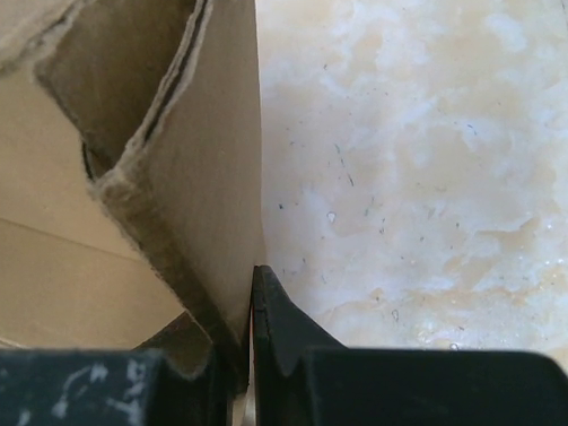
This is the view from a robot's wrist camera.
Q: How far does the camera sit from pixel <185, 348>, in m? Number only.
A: 0.078
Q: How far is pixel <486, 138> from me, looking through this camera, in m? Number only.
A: 0.227
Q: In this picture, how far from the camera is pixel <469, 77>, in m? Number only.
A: 0.235
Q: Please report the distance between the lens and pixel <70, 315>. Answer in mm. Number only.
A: 218
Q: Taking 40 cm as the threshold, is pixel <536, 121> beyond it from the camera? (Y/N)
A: N
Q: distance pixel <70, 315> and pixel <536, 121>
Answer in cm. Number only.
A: 25.4
